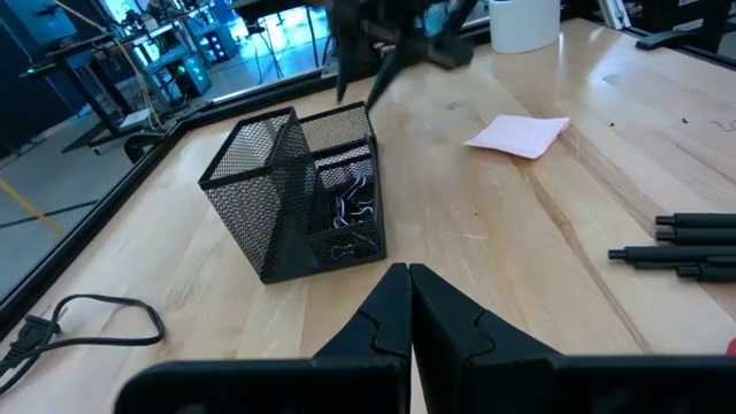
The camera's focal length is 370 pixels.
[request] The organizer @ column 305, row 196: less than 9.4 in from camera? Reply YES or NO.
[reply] NO
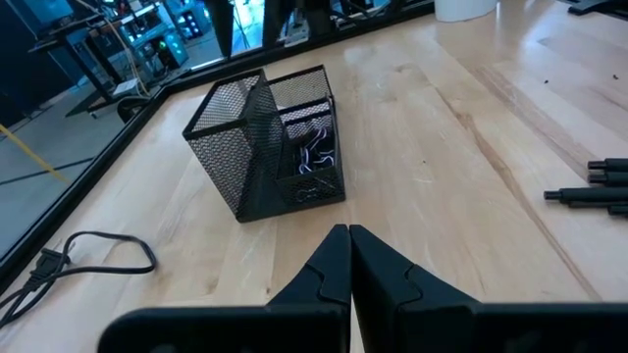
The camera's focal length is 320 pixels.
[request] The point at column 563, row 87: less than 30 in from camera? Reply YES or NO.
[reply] YES
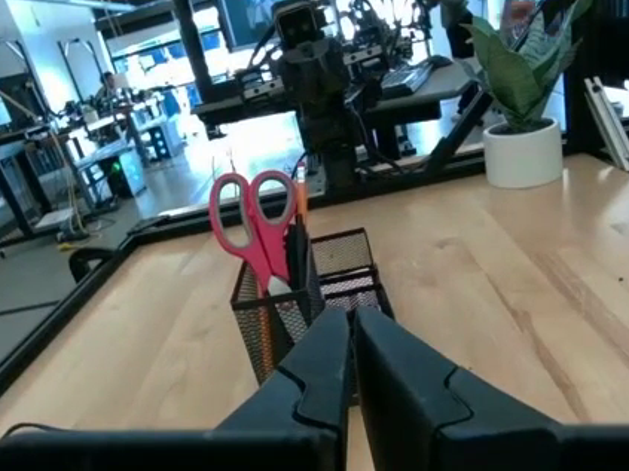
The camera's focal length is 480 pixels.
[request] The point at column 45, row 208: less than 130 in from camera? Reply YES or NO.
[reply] NO
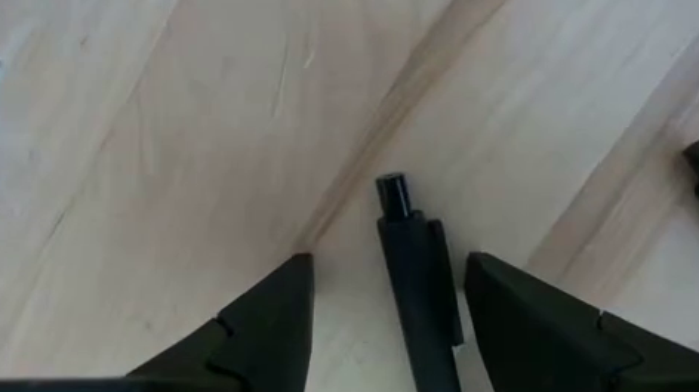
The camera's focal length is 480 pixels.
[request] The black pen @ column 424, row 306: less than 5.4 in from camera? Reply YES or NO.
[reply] YES
